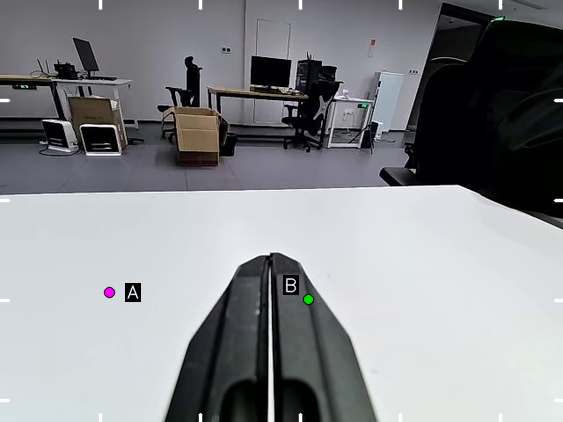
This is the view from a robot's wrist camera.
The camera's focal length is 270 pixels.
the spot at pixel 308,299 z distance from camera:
0.07 metres
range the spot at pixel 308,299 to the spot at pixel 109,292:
0.21 metres
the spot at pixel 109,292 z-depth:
0.22 metres
